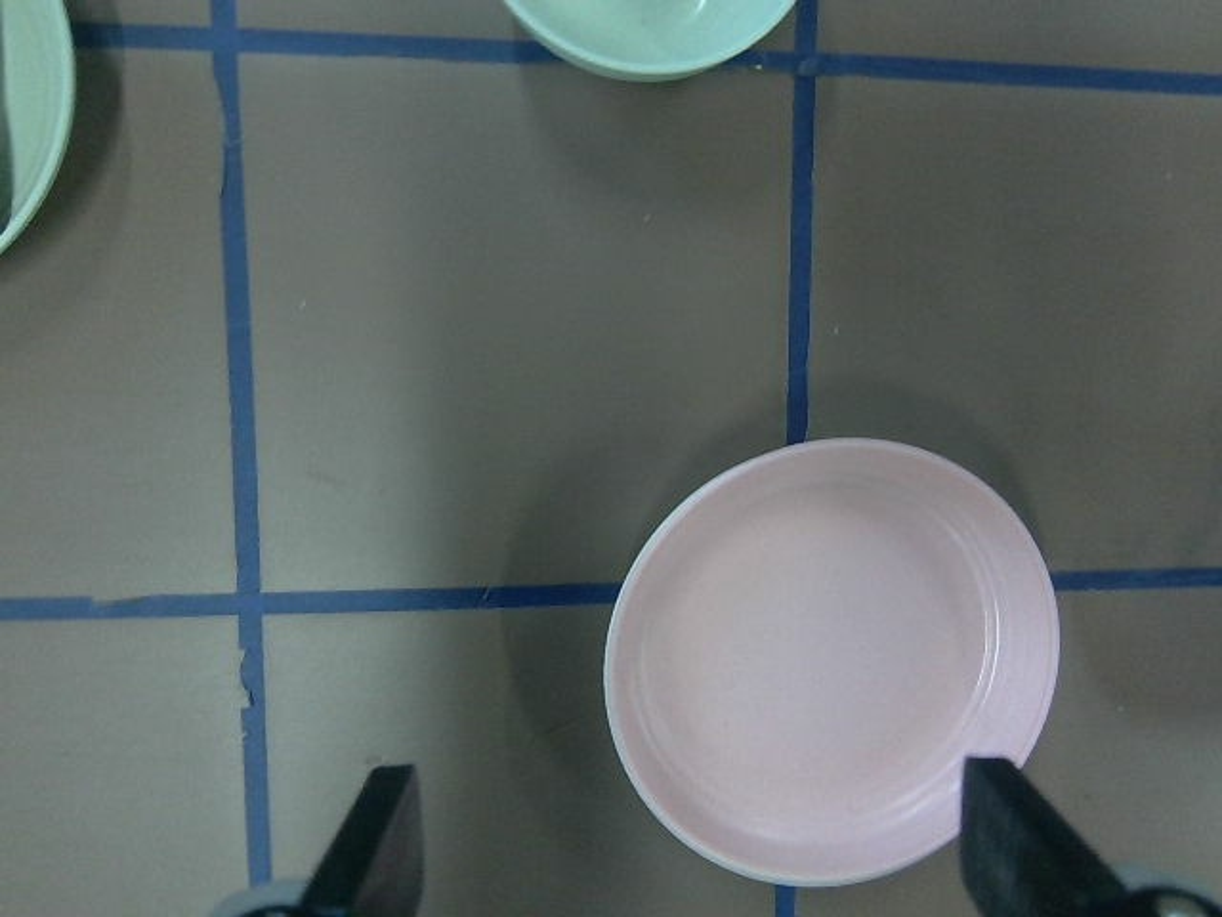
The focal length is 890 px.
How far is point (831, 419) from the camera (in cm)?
41.7
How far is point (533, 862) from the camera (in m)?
0.429
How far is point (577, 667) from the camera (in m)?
0.420
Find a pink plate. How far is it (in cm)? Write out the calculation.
Position in the image: (833, 625)
Edge pixels: (671, 828), (985, 487)
Span in pixels = sqrt((985 - 671)^2 + (828 - 487)^2) = 464 px
Real span: about 20.9 cm
Depth = focal length * real span / span in pixels = 890 * 20.9 / 464 = 40.1 cm
